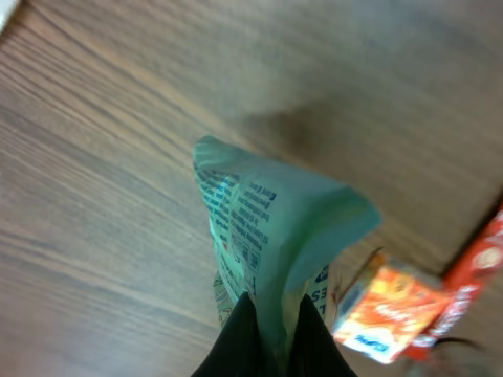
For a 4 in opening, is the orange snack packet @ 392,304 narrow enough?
Yes

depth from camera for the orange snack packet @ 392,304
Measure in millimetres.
Approx. 251 mm

